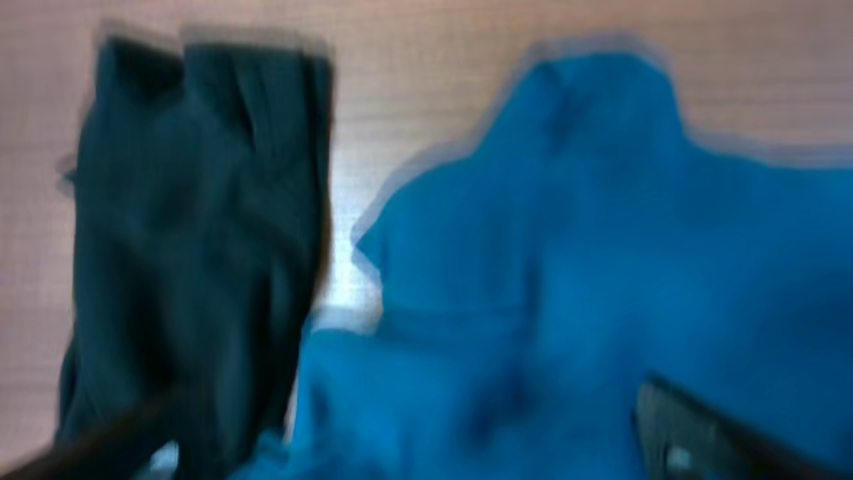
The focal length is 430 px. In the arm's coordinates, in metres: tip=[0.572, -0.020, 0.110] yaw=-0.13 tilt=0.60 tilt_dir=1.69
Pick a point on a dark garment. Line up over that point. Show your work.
Dark garment: at (200, 175)
Where the gripper would land: (464, 343)
Offset right in the image: about -0.123 m
Offset up in the image: about 0.077 m
Image right, in the arm's axes = (cos(yaw), sin(yaw)) = (cos(-0.13), sin(-0.13)) = (0.992, -0.130)
Image up, in the arm's axes = (-sin(yaw), cos(yaw)) = (0.130, 0.992)
Move = offset right * image right + offset up * image up = -0.123 * (0.992, -0.130) + 0.077 * (0.130, 0.992) = (-0.112, 0.092) m
Goal = tip + move = (0.572, -0.020) + (-0.112, 0.092) = (0.460, 0.072) m
Distance to move = sqrt((-0.112)^2 + 0.092^2) = 0.145 m
Lined up before the move (within 0.02 m)? 0.145 >= 0.02, so no
